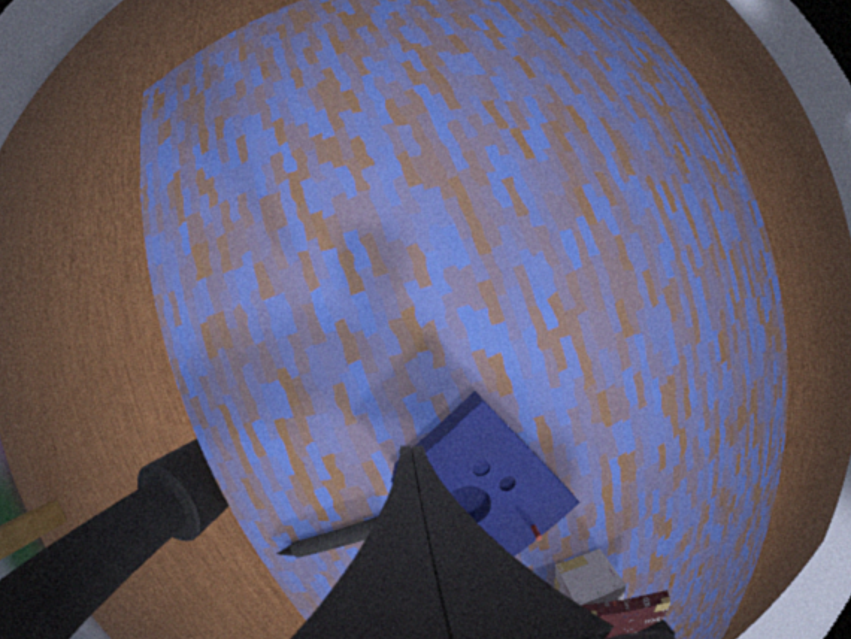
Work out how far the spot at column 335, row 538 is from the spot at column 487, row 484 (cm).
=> 13
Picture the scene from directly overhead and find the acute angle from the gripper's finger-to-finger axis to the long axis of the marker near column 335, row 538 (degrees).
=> 28
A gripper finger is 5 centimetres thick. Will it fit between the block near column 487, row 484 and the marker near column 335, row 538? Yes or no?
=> No
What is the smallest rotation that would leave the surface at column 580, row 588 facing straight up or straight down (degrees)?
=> 90
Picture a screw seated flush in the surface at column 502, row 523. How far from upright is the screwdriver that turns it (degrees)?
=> 0
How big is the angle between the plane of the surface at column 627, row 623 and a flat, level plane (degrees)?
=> 20
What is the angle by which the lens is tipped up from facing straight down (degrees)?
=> 1
